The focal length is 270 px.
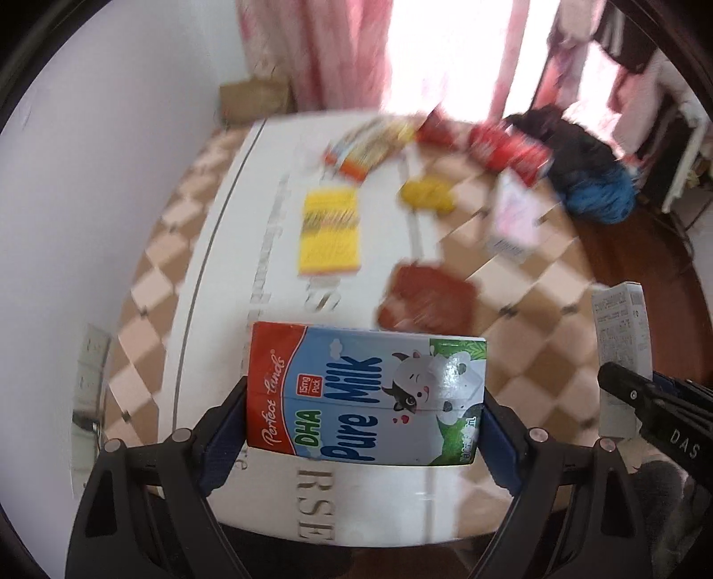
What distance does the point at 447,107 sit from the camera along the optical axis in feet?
2.595

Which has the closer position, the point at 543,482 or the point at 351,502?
the point at 543,482

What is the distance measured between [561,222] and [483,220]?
12.3 cm

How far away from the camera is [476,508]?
154mm

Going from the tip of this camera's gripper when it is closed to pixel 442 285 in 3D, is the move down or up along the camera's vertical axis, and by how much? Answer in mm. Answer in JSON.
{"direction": "up", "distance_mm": 49}

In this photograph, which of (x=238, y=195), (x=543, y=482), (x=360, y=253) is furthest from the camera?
(x=238, y=195)

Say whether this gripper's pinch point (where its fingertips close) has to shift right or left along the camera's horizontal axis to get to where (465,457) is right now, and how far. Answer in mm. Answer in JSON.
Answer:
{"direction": "right", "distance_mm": 38}

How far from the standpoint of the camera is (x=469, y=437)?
0.271 ft

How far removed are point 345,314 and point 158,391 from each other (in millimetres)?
198

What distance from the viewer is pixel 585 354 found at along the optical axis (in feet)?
0.650

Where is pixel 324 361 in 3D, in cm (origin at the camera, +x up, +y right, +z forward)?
(-2.0, -1.2, 9.0)

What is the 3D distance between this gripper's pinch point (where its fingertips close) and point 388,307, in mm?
95

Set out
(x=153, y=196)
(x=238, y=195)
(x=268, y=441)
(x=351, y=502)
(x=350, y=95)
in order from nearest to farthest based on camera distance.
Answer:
(x=268, y=441), (x=351, y=502), (x=238, y=195), (x=153, y=196), (x=350, y=95)

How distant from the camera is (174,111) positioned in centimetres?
57.4

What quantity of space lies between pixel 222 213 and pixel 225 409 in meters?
0.281

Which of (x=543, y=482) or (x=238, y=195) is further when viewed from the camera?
(x=238, y=195)

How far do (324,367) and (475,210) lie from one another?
264 mm

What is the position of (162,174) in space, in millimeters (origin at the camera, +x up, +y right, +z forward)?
(398, -611, 620)

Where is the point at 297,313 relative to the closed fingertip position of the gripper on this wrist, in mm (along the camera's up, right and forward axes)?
(25, -52, 99)

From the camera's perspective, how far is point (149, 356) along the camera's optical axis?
0.704 feet

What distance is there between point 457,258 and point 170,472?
25.9 centimetres

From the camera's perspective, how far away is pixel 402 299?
8.46 inches

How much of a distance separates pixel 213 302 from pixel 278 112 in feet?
3.219

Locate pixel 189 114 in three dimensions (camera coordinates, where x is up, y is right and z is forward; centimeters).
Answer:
(66.6, -60.0, 65.7)

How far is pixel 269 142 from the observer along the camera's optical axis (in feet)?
1.155

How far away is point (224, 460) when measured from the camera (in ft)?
0.226

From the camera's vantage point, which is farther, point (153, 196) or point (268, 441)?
point (153, 196)
